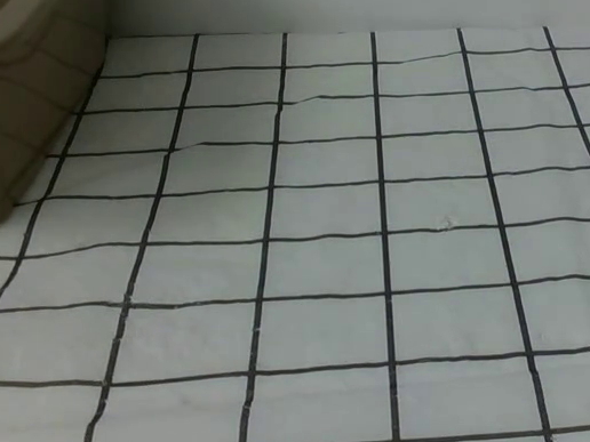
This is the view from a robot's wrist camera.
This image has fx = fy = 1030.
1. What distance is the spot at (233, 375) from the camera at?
Somewhere near 36.1 cm.
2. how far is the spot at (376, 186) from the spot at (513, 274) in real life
Estimated: 8.7 cm.
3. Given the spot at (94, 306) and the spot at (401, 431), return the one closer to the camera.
The nearer one is the spot at (401, 431).
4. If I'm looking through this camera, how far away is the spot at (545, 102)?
It's roughly 50.5 cm from the lens.
